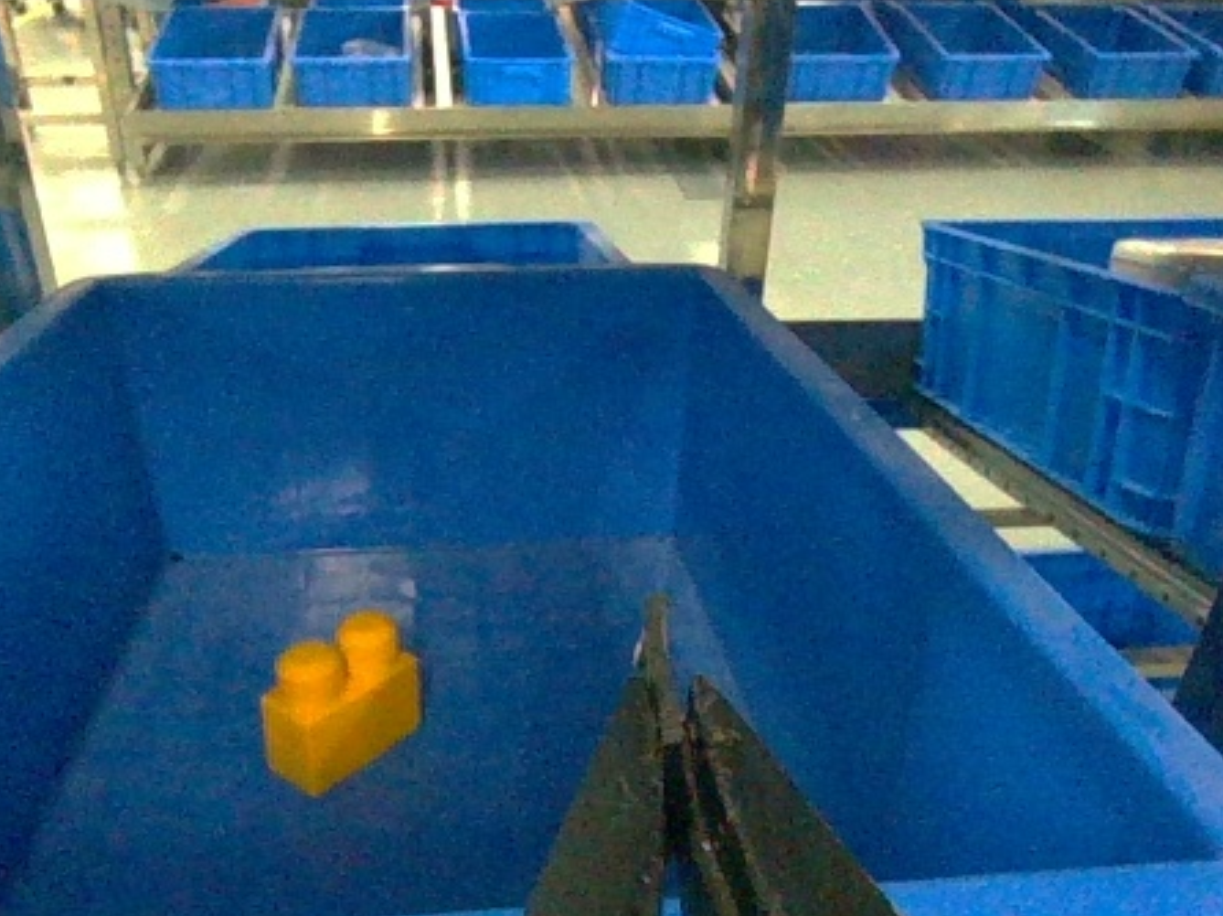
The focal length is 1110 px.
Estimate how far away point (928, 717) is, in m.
0.326
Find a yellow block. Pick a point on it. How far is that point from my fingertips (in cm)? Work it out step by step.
Where the fingertips would meet: pixel (662, 724), depth ≈ 10.0 cm
Yellow block: pixel (346, 697), depth ≈ 46.8 cm
Forward = object depth − fingertip depth = 46.8 − 10.0 = 36.8 cm
Right of the fingertips ≈ -10.2 cm
Down from the fingertips ≈ 7.2 cm
Distance = √(forward² + right² + down²) = √(36.8² + (-10.2)² + 7.2²) = 38.9 cm
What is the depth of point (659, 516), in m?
0.671
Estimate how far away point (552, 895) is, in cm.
7.3
